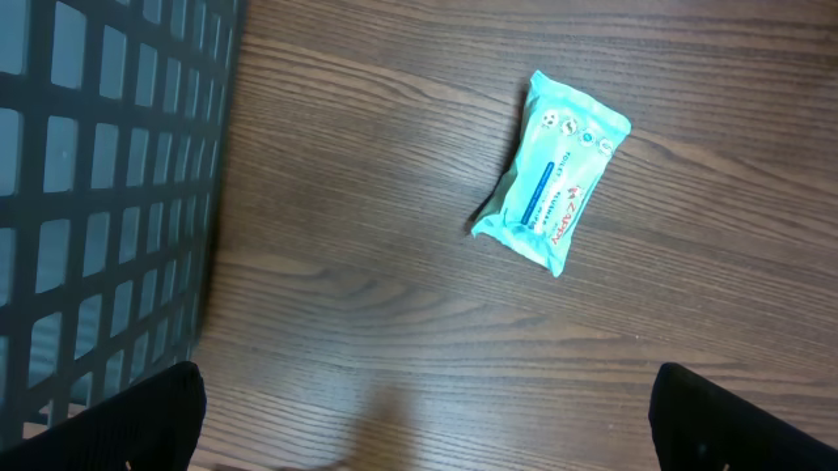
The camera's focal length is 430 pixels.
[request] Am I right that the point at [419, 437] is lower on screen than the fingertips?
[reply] Yes.
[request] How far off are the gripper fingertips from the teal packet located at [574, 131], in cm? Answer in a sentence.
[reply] From the fingertips, the distance to the teal packet comes to 25.8 centimetres.
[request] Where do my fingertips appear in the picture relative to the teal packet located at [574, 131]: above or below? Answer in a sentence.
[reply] In the picture, the fingertips are below the teal packet located at [574, 131].
